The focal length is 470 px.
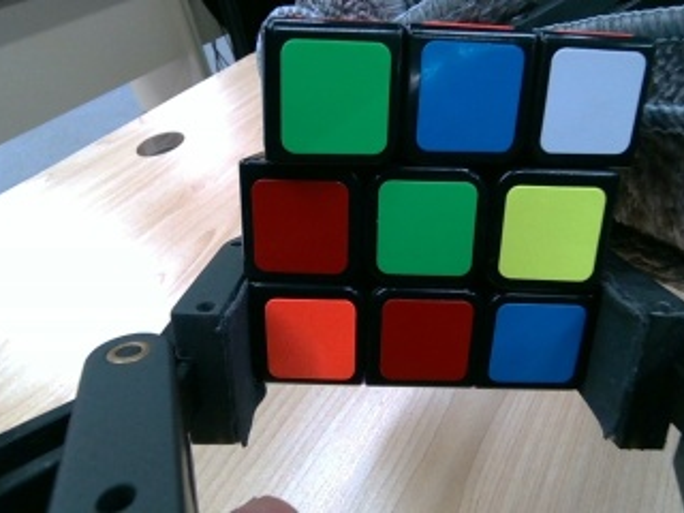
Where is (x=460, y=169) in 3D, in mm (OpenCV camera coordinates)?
(19, -14, 75)

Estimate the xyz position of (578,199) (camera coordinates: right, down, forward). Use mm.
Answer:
(39, -9, 74)

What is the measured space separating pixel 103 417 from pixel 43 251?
1.217 feet

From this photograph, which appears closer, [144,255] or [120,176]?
[144,255]

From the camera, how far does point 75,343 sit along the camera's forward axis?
289 millimetres

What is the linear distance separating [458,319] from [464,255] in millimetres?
12

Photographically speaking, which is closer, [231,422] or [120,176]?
[231,422]

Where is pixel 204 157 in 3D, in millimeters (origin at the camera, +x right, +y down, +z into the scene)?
(-130, -94, 445)

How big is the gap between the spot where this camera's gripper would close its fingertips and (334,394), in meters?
0.14

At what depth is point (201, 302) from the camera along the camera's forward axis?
7.7cm

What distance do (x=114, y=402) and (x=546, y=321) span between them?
0.227 feet

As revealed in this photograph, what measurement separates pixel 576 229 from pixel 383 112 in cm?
3.7

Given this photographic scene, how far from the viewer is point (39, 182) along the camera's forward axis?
1.497ft

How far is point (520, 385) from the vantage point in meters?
0.09

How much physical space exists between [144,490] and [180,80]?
2079mm

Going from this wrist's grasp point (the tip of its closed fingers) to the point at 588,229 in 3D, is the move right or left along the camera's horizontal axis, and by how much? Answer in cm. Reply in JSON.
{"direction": "right", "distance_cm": 2.7}

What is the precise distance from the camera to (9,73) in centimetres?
135.3

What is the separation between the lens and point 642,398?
0.07 meters

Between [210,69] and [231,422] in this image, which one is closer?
[231,422]

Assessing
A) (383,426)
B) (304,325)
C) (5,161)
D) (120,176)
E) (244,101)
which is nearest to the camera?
(304,325)

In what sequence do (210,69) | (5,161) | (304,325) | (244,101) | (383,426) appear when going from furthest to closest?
(210,69) > (5,161) > (244,101) > (383,426) > (304,325)

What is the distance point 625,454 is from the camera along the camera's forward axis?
0.19 meters

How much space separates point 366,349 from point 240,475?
15.6cm

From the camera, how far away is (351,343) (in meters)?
0.09

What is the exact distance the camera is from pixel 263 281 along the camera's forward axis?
84 mm

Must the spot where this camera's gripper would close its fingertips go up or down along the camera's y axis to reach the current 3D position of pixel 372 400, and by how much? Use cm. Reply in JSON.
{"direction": "down", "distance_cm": 6.3}

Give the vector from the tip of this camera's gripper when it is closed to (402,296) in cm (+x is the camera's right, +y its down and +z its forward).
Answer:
(-0.3, 0.0, -3.1)
